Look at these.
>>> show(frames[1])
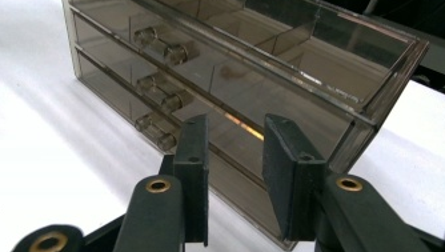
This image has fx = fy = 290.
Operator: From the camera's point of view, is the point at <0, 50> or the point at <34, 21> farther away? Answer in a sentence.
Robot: The point at <34, 21> is the more distant one.
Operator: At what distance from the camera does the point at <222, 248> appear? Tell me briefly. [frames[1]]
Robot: Roughly 174 mm.
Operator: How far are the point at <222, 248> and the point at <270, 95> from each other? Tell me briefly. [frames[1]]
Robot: 98 mm or so.
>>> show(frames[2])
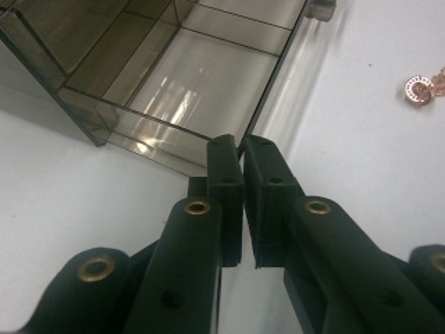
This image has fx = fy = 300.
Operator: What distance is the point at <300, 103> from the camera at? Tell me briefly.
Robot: Looks like 146 mm.
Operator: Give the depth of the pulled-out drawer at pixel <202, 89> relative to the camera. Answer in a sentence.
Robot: Its depth is about 154 mm.
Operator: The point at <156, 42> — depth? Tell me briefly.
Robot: Roughly 156 mm.
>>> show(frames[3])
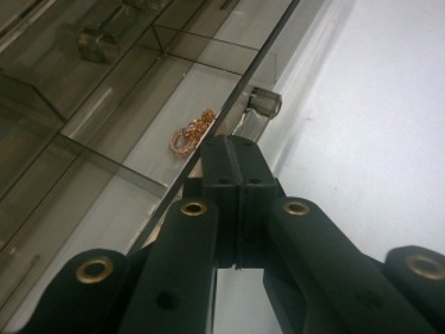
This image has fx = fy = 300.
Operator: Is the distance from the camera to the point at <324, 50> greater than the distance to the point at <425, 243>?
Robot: yes
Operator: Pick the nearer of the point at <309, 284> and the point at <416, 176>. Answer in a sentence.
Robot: I'd say the point at <309, 284>.
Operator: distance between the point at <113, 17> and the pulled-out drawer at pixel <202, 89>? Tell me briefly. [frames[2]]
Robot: Roughly 52 mm.
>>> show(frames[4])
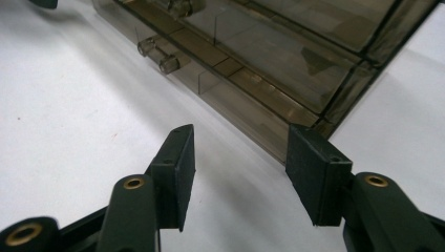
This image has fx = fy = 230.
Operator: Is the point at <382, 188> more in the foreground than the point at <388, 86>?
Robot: yes
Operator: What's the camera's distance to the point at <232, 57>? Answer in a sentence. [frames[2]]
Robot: The camera is 161 mm from the point at <232, 57>.
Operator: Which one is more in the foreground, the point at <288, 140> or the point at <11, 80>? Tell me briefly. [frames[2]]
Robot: The point at <11, 80>, it seems.
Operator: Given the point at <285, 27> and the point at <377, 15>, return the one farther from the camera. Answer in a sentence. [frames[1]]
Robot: The point at <377, 15> is deeper.
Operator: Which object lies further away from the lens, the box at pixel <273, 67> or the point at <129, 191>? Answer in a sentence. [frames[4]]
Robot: The more distant is the box at pixel <273, 67>.
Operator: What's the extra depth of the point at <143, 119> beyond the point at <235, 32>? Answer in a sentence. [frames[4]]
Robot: The point at <143, 119> is farther by 31 mm.
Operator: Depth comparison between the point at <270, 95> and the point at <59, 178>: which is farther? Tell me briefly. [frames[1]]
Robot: The point at <59, 178>, by depth.
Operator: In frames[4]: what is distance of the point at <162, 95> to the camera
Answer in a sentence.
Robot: The camera is 160 mm from the point at <162, 95>.
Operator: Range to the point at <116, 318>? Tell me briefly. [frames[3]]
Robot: Looks like 49 mm.
